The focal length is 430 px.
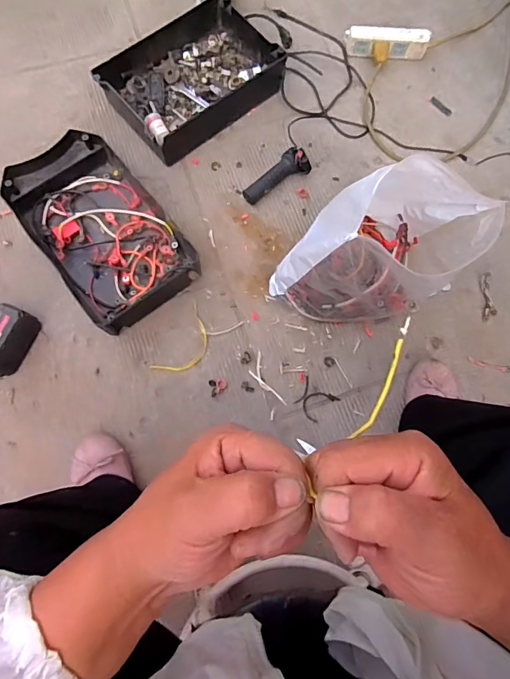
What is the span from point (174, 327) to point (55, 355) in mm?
215

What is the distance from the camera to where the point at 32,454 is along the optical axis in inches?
29.47

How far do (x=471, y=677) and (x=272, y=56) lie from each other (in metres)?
0.99

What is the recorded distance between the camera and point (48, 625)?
22.5 centimetres

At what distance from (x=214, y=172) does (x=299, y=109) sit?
0.23 m

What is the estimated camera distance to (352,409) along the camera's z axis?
30.41 inches

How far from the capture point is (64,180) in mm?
835

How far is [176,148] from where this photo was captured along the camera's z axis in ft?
3.02

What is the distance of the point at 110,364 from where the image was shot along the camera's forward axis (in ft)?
2.54

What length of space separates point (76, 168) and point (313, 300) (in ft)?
1.73

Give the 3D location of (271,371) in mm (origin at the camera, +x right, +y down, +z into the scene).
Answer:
(30, 57, 781)

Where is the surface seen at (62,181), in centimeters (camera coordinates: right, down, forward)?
(-37.1, -30.6, 83.3)

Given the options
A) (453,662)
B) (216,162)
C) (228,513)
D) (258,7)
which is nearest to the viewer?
(228,513)

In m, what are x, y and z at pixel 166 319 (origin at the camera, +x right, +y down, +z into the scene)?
(-0.163, -0.038, 0.797)

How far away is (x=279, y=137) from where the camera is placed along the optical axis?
0.89 metres

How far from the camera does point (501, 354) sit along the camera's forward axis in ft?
2.57

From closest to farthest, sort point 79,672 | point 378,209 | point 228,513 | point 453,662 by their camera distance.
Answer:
point 228,513
point 79,672
point 453,662
point 378,209

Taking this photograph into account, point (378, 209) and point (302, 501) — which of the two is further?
point (378, 209)

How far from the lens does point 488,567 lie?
190mm

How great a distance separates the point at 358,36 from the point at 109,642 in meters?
1.09

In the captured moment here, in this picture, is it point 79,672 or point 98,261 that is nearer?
point 79,672

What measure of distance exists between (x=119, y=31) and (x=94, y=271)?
1.877 ft

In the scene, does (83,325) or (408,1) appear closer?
(83,325)
